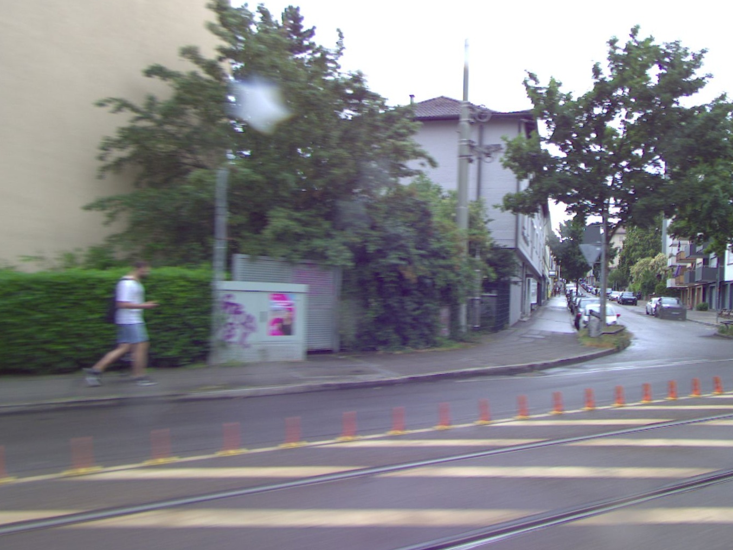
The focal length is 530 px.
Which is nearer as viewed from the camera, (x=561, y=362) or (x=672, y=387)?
(x=672, y=387)

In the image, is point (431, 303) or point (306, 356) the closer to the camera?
point (306, 356)

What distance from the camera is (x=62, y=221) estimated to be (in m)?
13.1

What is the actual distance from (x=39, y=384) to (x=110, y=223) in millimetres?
6183

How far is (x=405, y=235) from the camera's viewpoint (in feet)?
42.1

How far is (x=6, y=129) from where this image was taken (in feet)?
39.9

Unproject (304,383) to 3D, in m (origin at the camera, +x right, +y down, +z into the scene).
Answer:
(-1.00, 1.72, 8.92)

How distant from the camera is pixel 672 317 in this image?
115 ft

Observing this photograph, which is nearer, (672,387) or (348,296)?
(672,387)

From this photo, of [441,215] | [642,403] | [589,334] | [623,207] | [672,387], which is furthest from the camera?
[623,207]

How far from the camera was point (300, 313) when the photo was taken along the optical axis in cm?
1143

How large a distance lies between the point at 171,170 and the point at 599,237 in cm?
1294

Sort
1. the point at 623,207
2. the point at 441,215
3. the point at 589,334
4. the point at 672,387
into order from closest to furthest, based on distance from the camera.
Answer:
the point at 672,387 < the point at 441,215 < the point at 589,334 < the point at 623,207

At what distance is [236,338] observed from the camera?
10864 mm

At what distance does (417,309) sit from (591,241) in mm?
7372

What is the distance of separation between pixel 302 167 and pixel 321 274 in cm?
481

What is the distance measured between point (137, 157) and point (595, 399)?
12.0 metres

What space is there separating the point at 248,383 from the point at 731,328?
2302cm

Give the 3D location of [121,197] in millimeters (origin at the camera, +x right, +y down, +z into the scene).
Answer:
(-5275, -1618, 12306)

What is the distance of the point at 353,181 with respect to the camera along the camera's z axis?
1382 centimetres

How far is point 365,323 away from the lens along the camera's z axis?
13.1 metres

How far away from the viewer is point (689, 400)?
7.38 metres

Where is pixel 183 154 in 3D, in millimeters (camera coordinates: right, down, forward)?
(-4531, -2881, 14071)
